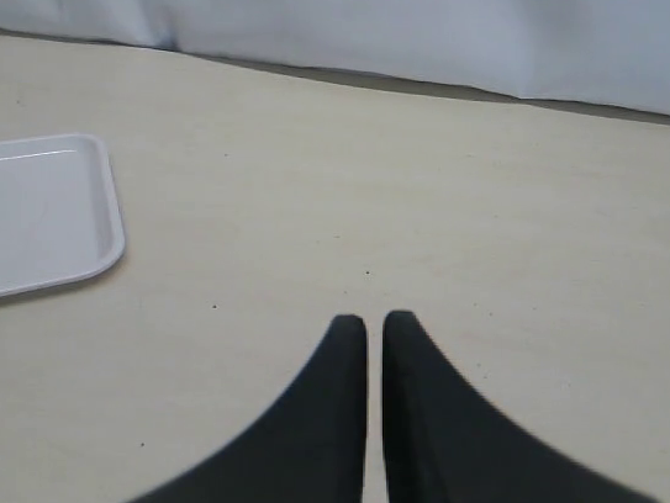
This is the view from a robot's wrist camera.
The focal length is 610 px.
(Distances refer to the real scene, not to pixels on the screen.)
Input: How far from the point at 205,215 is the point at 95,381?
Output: 16.0 cm
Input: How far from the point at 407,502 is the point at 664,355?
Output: 34.9 cm
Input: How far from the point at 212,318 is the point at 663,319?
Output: 28.8 cm
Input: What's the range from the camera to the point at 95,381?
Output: 33.6 cm
